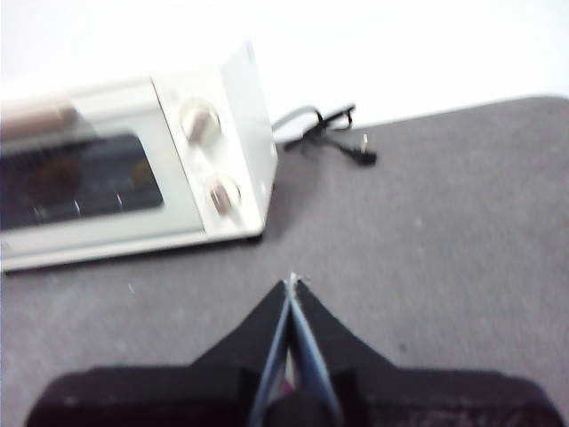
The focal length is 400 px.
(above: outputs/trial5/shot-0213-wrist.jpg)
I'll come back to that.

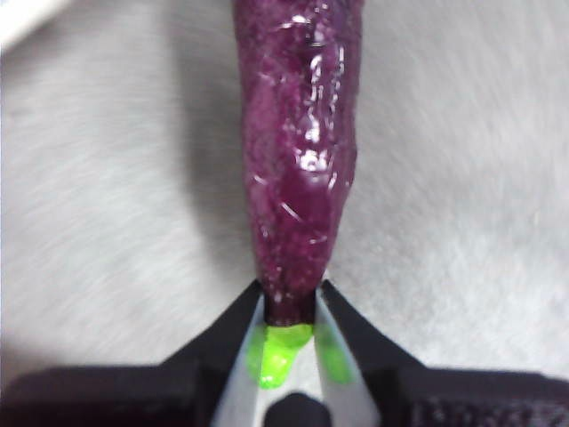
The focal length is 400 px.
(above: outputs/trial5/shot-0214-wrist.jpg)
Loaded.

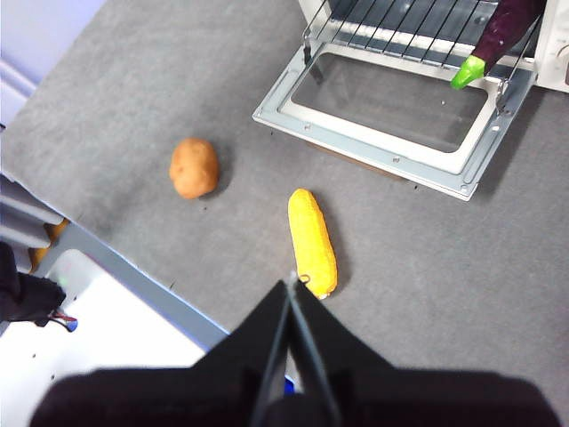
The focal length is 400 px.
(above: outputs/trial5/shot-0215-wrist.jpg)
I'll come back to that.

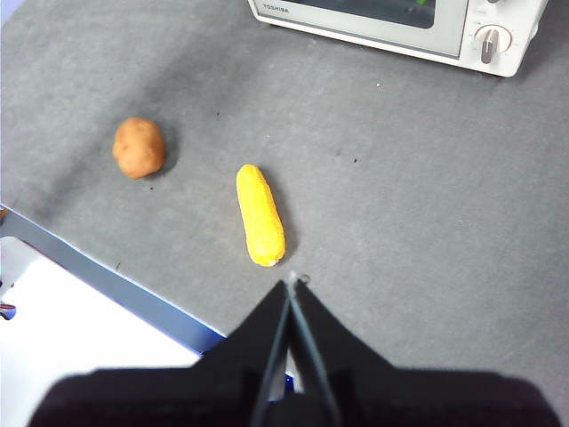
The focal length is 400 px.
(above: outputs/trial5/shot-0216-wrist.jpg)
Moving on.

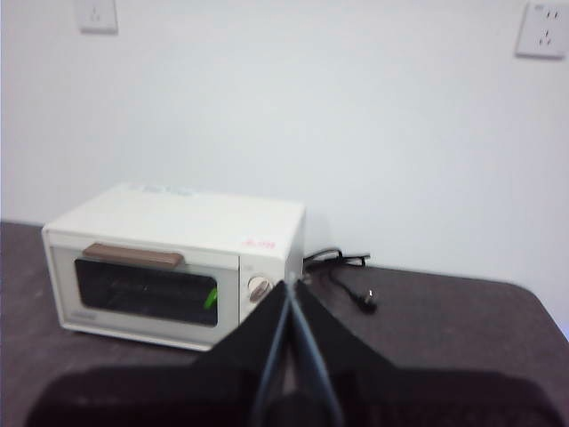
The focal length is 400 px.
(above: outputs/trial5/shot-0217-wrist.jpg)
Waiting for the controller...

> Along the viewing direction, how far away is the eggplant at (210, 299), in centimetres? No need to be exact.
roughly 59cm
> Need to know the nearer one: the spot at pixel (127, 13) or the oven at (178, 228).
the oven at (178, 228)
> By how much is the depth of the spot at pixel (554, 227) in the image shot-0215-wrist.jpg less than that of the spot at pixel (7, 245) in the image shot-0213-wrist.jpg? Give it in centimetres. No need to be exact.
7cm
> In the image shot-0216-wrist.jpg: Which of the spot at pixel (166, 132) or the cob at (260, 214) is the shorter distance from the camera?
the cob at (260, 214)
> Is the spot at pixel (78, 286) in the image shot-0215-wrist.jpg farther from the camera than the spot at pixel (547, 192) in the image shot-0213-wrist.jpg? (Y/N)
Y
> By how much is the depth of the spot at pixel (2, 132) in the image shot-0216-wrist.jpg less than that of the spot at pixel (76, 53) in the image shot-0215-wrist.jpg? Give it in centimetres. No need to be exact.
15cm
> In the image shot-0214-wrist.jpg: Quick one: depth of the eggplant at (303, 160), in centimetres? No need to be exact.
roughly 10cm
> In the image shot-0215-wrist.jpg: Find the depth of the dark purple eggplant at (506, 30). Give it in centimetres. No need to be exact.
roughly 38cm
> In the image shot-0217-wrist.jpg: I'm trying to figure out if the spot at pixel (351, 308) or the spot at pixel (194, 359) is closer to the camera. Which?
the spot at pixel (194, 359)
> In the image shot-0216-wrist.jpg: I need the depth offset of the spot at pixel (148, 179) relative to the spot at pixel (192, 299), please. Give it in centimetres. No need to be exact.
roughly 8cm
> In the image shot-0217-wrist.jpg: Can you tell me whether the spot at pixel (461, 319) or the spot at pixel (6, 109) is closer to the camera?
the spot at pixel (461, 319)
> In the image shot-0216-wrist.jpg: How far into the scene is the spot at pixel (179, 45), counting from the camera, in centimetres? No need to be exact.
roughly 66cm
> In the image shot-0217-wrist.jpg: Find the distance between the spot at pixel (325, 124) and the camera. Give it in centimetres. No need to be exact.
roughly 83cm
